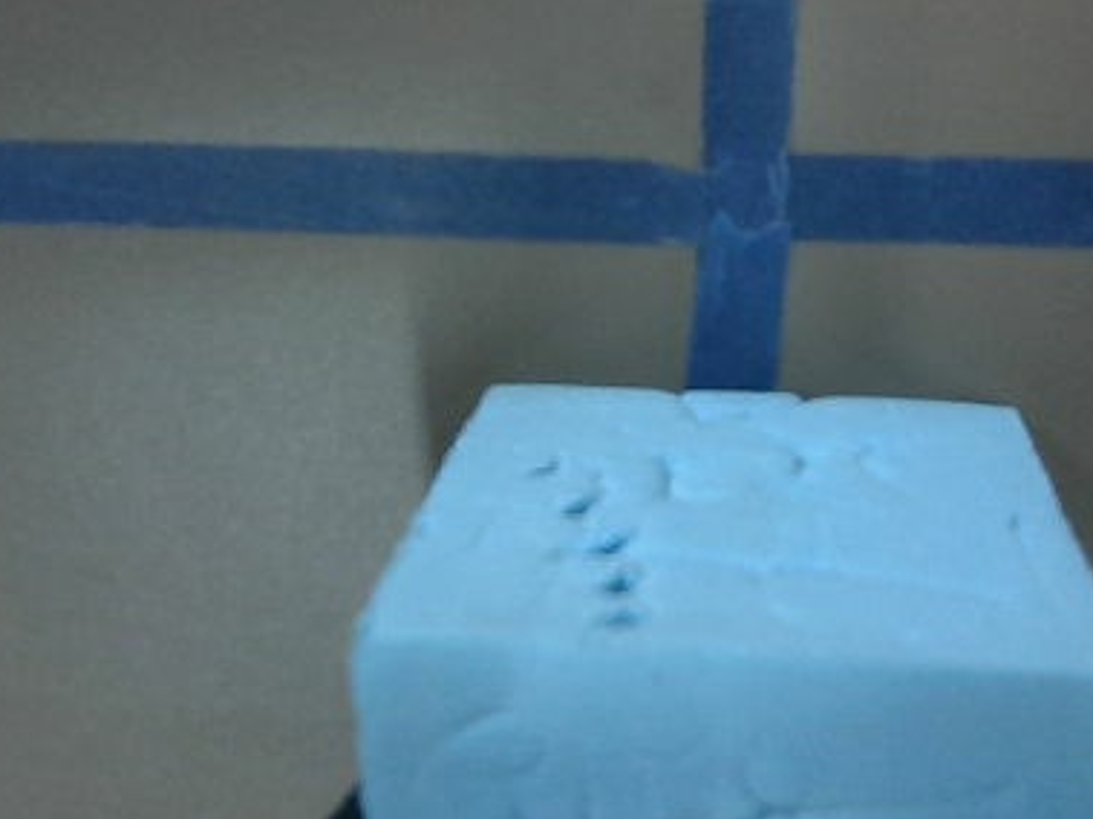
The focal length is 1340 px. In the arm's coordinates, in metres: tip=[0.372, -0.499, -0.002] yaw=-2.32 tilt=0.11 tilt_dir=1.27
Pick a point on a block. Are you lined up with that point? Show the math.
Block: pixel (716, 664)
Where the gripper would land: (711, 708)
Offset right in the picture ≈ 0.002 m
Offset up in the picture ≈ 0.036 m
Picture right, in the arm's axes = (cos(yaw), sin(yaw)) = (cos(-2.32), sin(-2.32)) = (-0.681, -0.732)
Picture up, in the arm's axes = (-sin(yaw), cos(yaw)) = (0.732, -0.681)
Move = offset right * picture right + offset up * picture up = 0.002 * (-0.681, -0.732) + 0.036 * (0.732, -0.681) = (0.025, -0.026) m
New position = tip + move = (0.372, -0.499) + (0.025, -0.026) = (0.397, -0.525) m
Length of the move = sqrt(0.025^2 + (-0.026)^2) = 0.036 m
Lined up (within 0.02 m)? 0.036 >= 0.02, so no
